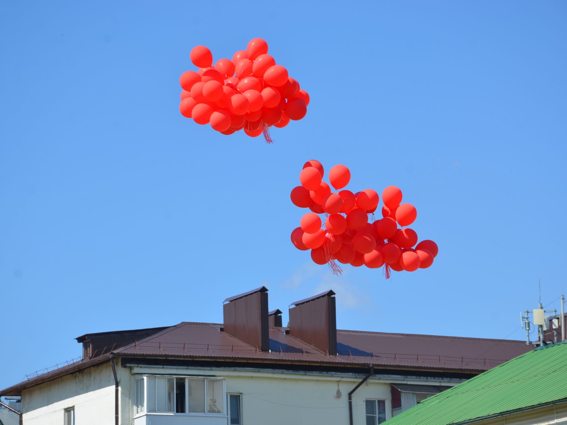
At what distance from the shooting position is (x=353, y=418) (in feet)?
109

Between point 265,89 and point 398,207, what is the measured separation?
362 centimetres

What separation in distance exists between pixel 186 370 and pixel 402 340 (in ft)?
33.8

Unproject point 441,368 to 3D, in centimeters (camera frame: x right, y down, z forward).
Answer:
(550, 540, 3490)

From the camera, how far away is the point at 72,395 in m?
33.4

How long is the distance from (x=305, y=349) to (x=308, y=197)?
16.8 metres

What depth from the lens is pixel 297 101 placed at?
17814mm

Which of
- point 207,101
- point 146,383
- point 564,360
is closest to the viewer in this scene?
point 207,101

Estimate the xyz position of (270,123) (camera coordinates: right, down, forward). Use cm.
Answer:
(-22, -156, 1759)

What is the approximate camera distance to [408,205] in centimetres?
1887

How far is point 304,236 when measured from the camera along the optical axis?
59.8 feet

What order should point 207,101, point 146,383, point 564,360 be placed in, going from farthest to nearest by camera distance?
point 146,383, point 564,360, point 207,101

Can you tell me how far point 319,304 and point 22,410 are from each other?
38.6ft

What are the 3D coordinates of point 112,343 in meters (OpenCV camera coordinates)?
(-5.61, 4.29, 32.91)

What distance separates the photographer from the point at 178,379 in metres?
31.1

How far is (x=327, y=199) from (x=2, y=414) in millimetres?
52682

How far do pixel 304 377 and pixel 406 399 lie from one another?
3757 mm

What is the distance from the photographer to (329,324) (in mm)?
34601

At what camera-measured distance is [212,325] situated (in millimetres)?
35583

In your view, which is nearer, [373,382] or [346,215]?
[346,215]

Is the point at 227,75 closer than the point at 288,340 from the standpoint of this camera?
Yes

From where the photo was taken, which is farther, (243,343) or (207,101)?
(243,343)

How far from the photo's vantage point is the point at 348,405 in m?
33.3
